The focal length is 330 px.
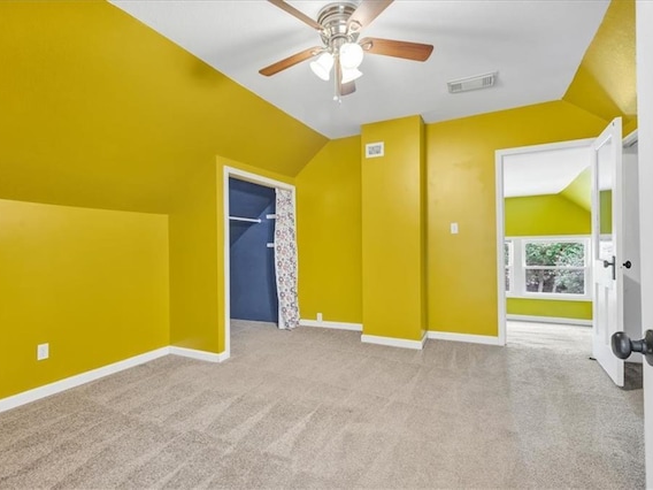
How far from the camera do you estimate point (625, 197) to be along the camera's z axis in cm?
319

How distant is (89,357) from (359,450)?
250cm

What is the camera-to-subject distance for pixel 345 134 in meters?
4.29

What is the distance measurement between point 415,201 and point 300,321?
233 cm

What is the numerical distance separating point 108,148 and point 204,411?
2101 millimetres

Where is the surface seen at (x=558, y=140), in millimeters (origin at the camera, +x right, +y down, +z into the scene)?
(2380, -1071, 3387)

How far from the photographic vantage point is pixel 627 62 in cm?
225

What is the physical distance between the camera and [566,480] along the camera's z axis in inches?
63.3

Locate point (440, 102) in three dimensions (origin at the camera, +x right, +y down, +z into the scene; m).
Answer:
(1.17, -1.45, 3.35)

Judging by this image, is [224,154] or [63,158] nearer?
[63,158]

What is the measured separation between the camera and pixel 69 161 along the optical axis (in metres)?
2.42

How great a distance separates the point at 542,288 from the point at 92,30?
6843mm

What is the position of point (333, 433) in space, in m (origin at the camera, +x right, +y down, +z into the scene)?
(0.05, 1.16, 2.02)

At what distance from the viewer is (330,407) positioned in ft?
7.63

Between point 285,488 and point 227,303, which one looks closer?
point 285,488

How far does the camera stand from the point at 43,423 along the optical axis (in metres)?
2.15

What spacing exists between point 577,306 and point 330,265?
4152 mm

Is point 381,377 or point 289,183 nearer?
point 381,377

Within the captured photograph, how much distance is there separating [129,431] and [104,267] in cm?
160

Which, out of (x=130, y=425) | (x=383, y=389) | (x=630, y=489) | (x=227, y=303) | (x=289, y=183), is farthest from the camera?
(x=289, y=183)

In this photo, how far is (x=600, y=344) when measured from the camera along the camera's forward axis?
3.06 m

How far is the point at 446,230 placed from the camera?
3857 mm

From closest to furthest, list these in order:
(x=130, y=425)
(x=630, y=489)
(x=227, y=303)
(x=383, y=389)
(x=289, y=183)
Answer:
(x=630, y=489) → (x=130, y=425) → (x=383, y=389) → (x=227, y=303) → (x=289, y=183)
